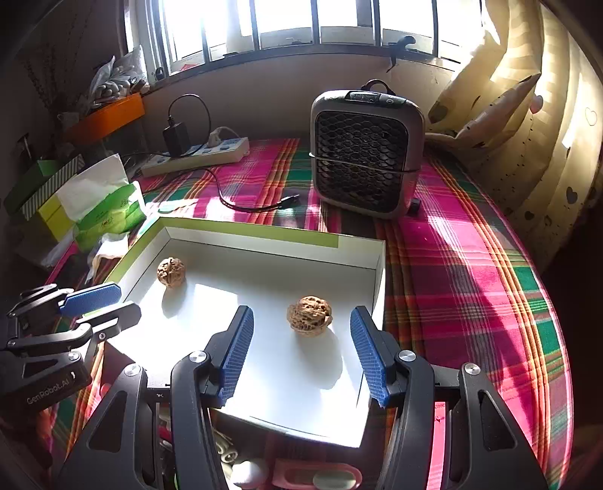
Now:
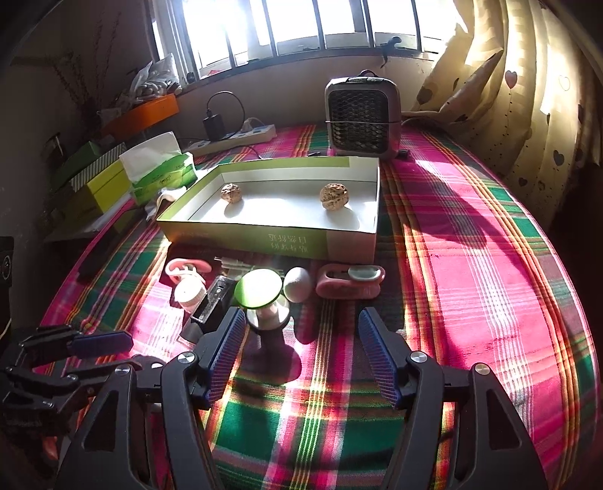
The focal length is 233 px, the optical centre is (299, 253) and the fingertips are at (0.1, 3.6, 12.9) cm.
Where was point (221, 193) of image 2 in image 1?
[158, 273]
